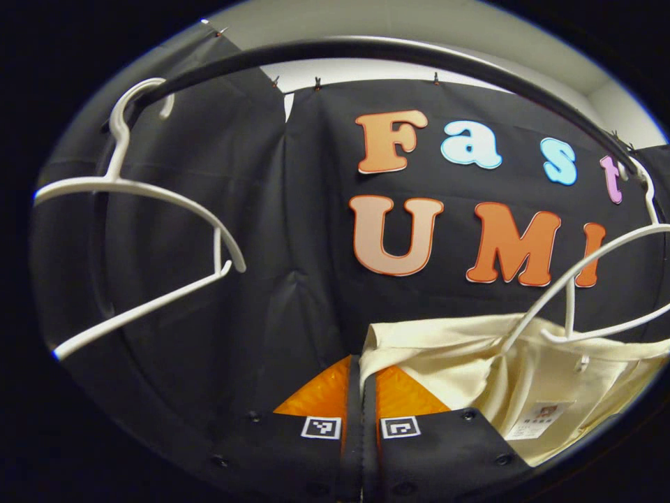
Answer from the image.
Between the surface at x=290, y=307 and the surface at x=394, y=304, the distance is 380 millimetres.
Between the surface at x=500, y=107 and the surface at x=183, y=159, the distance is 1151 millimetres.
Between the surface at x=322, y=358 and the surface at x=321, y=300, the distance is 319 millimetres.
